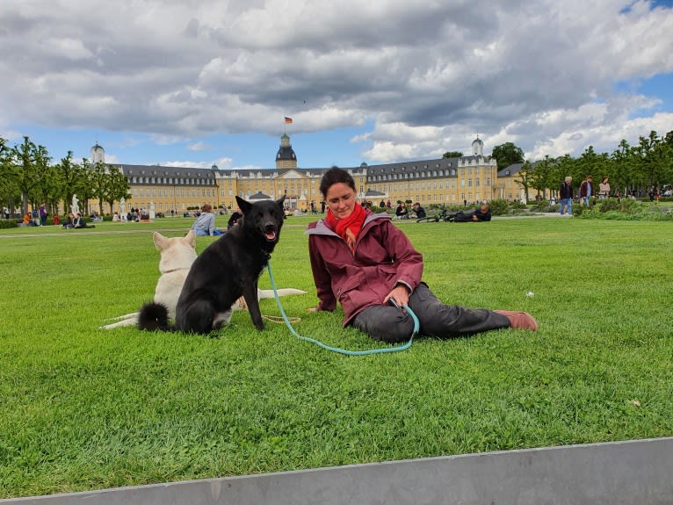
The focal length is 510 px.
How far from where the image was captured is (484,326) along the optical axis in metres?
4.26

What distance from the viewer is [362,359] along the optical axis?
377 centimetres

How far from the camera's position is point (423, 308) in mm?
4203

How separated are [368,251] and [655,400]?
2518 mm

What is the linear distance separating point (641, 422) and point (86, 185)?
226 feet

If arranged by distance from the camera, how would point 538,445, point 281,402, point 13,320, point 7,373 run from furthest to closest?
point 13,320 → point 7,373 → point 281,402 → point 538,445

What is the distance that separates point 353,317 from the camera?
4539 mm

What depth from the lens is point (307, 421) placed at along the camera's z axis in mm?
2779

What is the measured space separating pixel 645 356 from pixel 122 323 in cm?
465

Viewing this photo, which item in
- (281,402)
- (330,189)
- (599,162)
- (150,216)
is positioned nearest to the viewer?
(281,402)

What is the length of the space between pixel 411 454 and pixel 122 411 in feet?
5.60

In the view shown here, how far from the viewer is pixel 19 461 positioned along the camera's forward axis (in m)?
2.44

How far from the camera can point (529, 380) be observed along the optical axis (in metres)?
3.27

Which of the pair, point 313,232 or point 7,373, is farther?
point 313,232

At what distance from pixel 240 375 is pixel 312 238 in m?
1.79

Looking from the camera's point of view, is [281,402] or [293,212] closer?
[281,402]

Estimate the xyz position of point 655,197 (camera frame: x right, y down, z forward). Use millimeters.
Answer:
(37894, -6568, 60625)

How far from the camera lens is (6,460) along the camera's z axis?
2471mm

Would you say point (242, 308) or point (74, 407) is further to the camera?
point (242, 308)

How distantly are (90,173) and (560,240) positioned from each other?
69123 mm

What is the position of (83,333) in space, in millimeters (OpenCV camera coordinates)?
(-2453, 785, 4961)

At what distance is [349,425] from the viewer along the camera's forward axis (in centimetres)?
269

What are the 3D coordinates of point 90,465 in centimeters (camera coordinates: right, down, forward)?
(-115, 99, 238)
